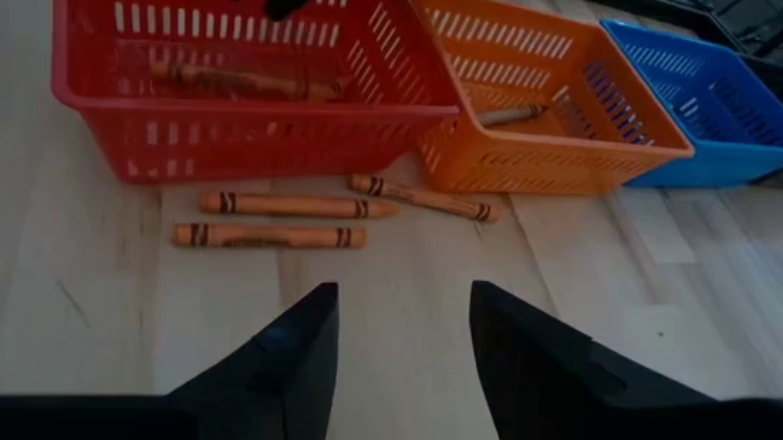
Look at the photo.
Q: To center the gripper on the orange crayon located at (193, 234), go left or right?
A: left
Q: For the TCP to reach the orange basket located at (532, 57), what translation is needed in the TCP frame? Use cm.
A: right by 10.3cm / up by 5.0cm / forward by 22.9cm
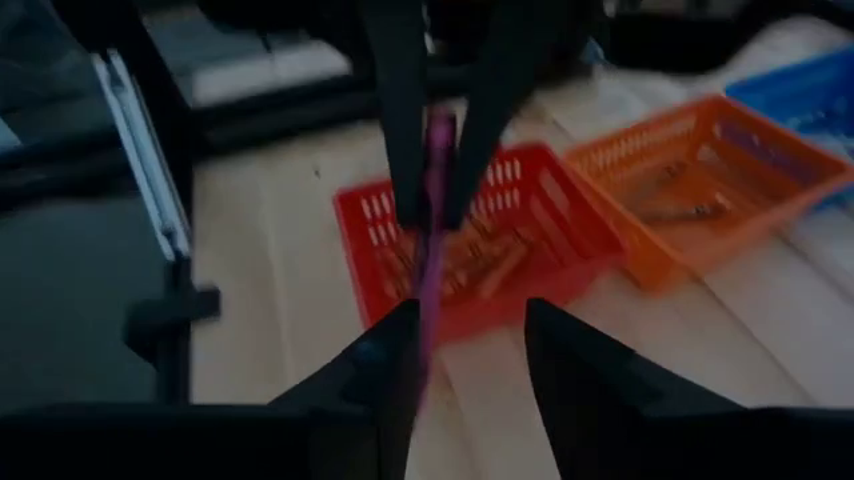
Q: To center the gripper on the orange basket located at (701, 178), go left or right?
A: right
Q: For the TCP to reach the blue basket located at (802, 95), what translation is needed in the TCP frame? Use cm.
A: right by 31.1cm / up by 4.4cm / forward by 29.8cm
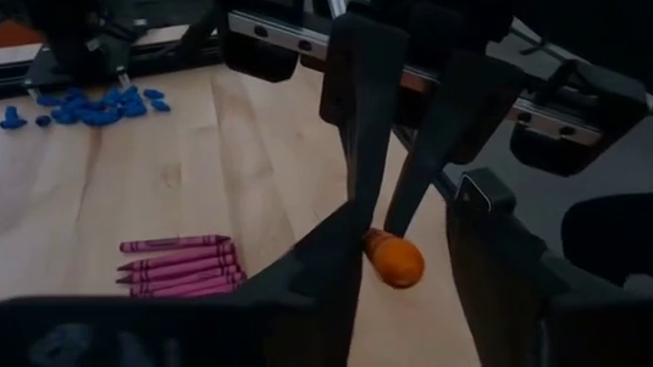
Q: To center the gripper on the crayon located at (193, 240), go left or right?
A: left
